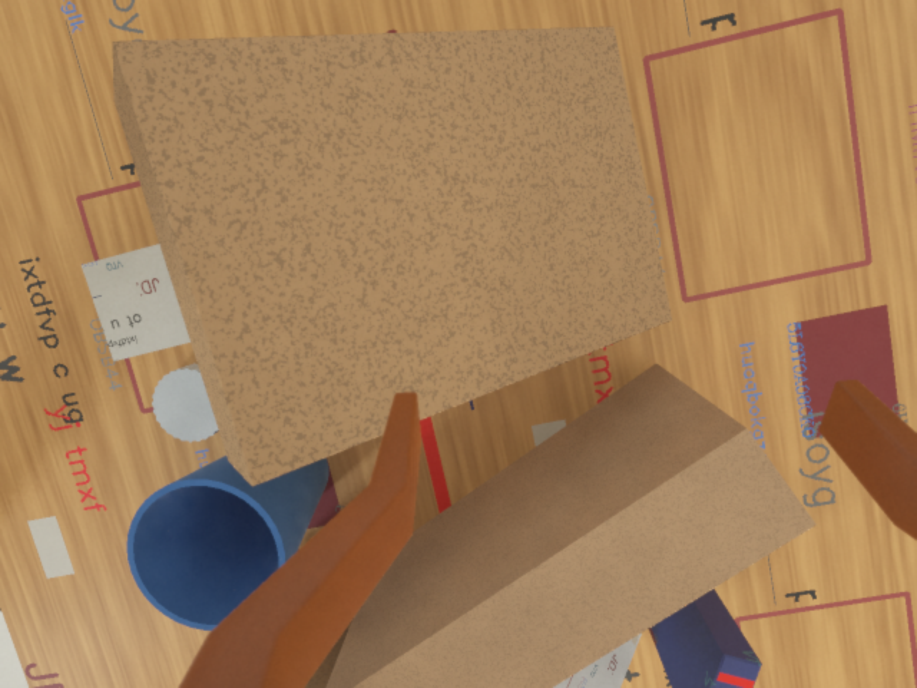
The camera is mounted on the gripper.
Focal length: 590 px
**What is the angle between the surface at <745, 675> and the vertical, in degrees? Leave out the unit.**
90

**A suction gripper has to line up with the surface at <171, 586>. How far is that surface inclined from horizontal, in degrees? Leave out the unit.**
84

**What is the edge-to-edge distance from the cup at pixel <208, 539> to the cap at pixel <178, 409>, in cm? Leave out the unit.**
1.9

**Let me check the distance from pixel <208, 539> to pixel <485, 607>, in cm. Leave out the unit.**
16.1

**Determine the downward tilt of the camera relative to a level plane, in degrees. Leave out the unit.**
80

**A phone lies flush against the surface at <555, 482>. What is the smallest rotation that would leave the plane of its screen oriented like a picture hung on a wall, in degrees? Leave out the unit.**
0

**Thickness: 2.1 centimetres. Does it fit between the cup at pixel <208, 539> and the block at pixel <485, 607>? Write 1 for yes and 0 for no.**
1

